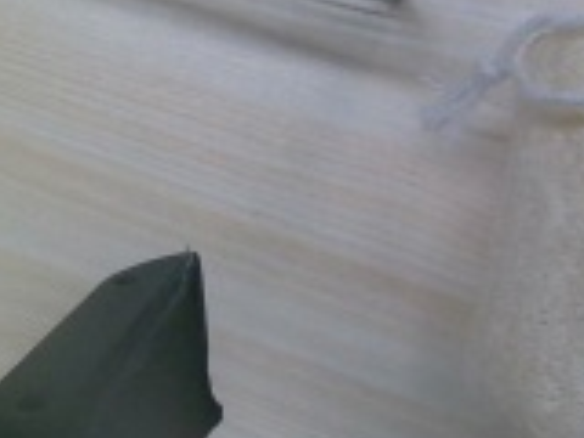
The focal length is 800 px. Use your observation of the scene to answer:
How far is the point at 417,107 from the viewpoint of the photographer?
0.623 ft

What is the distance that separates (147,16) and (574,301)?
13.7 centimetres

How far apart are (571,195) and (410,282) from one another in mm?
70

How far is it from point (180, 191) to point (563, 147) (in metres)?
0.111

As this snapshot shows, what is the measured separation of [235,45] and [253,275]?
5.8cm

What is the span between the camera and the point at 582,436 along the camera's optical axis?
124mm

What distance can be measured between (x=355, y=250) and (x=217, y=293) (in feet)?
0.126

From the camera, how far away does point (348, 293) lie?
0.196 meters

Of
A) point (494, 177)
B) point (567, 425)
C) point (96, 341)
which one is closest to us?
point (96, 341)

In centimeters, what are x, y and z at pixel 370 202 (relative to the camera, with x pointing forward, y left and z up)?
(19.4, -2.0, 0.4)

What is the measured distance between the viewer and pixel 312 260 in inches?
7.85

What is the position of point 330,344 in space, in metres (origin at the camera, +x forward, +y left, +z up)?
(0.198, -0.010, -0.032)

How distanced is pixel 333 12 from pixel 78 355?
137 mm

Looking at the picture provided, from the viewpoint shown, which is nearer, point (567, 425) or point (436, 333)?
point (567, 425)

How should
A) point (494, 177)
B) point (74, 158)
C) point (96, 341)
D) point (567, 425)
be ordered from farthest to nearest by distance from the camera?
point (74, 158), point (494, 177), point (567, 425), point (96, 341)

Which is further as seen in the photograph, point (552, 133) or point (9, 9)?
point (9, 9)

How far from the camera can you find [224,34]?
206 millimetres

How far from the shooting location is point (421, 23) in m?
0.190

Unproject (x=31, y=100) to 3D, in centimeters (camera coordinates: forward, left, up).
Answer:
(22.5, 6.8, 3.1)

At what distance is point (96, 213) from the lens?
8.63 inches

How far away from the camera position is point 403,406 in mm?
192

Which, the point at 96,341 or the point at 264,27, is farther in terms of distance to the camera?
the point at 264,27

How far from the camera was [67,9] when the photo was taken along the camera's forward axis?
0.725 feet
